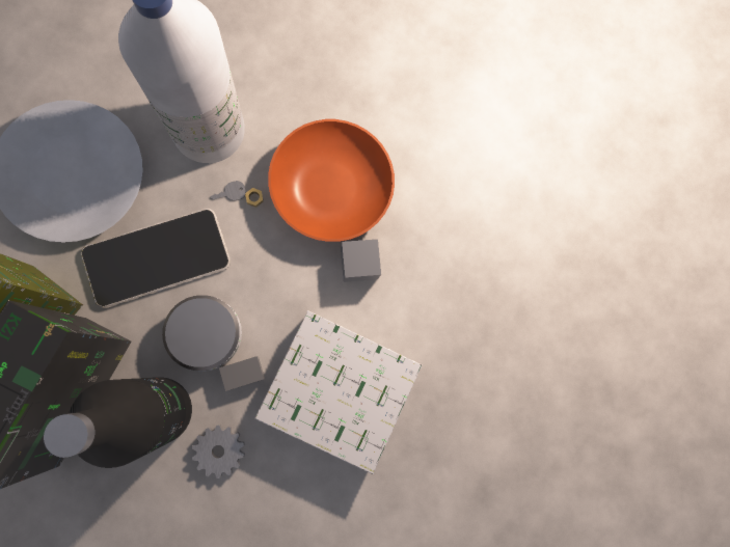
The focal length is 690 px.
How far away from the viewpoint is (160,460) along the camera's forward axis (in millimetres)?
788

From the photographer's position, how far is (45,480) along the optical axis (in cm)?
77.6

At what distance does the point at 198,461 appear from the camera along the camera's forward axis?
2.554ft

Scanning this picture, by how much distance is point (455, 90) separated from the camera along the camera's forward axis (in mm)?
876

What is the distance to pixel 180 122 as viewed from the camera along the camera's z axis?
70.3cm

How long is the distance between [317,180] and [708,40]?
1.842 ft

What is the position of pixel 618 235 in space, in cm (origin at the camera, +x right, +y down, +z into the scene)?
(32.1, -4.9, 86.6)

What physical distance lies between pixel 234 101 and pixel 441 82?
0.922 feet

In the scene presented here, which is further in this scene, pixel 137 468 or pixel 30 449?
pixel 137 468

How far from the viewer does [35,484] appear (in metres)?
0.774

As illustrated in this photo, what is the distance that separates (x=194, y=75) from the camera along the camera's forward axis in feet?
1.997

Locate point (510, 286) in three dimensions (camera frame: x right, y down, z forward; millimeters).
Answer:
(179, 17, 846)

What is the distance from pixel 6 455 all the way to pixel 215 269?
29.6 centimetres

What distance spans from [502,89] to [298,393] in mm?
461

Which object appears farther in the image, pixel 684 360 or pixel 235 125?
pixel 684 360

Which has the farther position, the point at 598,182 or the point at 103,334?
the point at 598,182

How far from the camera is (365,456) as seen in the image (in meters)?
0.761
